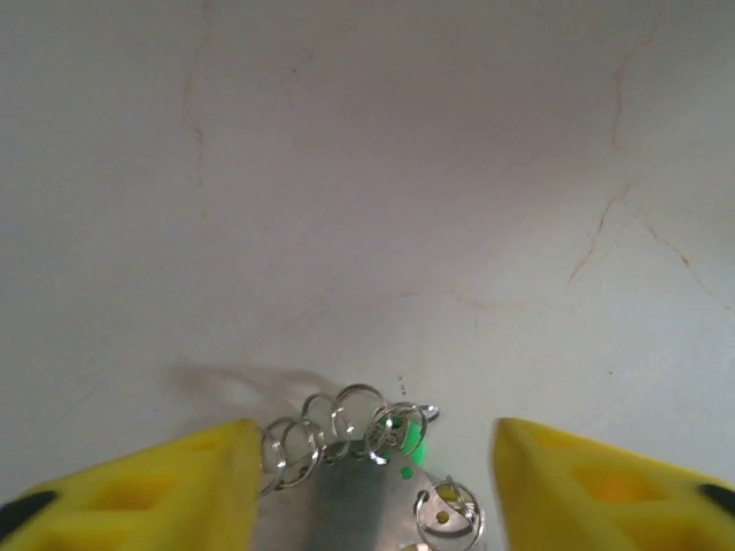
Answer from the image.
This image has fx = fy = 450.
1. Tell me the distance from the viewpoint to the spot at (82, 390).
160 millimeters
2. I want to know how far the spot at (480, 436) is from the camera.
162 millimeters
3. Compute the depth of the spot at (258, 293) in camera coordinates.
165 millimeters
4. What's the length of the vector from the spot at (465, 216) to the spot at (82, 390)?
153 millimeters
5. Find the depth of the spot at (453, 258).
168 millimeters
